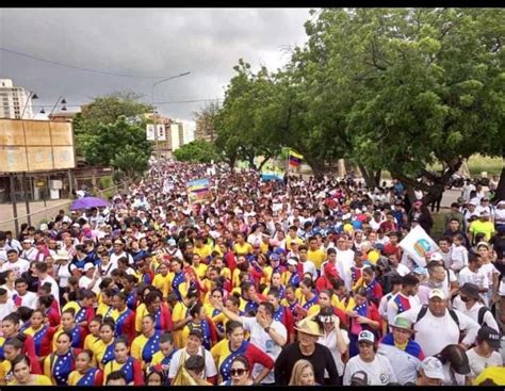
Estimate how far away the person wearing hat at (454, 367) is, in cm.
383.0
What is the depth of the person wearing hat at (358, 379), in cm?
365.8
